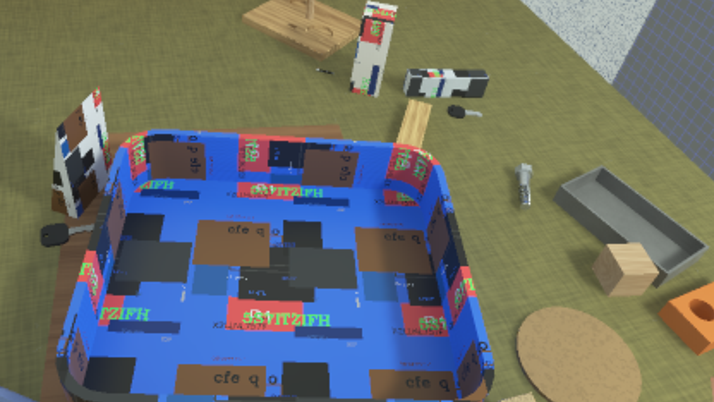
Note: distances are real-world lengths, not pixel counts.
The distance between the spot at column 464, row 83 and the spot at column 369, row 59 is 4.6 inches.
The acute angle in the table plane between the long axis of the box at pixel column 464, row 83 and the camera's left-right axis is 10°.
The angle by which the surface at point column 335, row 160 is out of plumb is 0°.
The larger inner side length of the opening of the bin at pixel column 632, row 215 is 4.5 inches.
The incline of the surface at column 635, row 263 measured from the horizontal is 0°.
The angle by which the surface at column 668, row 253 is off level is 0°.
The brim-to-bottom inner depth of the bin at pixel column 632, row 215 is 0.7 inches.
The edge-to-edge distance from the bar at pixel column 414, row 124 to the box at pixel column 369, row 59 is 1.4 inches.
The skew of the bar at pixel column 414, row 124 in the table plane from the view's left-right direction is 76°.
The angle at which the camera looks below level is 45°.
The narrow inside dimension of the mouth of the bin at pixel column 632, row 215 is 2.3 inches.
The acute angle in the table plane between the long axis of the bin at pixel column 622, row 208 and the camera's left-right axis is 54°.
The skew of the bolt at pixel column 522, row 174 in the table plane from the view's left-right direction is 80°.
